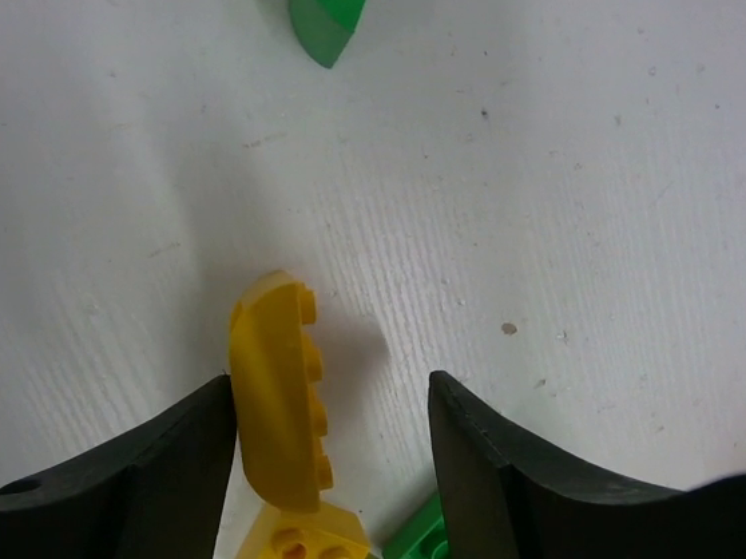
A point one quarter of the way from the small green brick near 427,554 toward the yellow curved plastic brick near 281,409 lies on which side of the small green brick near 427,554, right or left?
left
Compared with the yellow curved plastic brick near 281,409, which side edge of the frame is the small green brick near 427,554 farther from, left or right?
left
